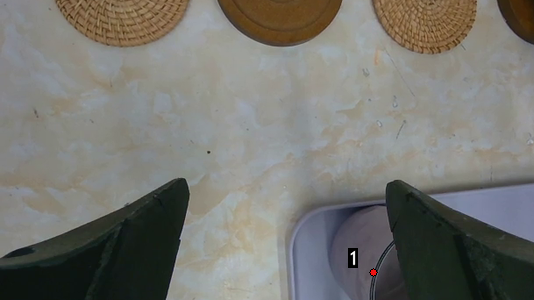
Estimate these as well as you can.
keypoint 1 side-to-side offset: Right: 0.053 m
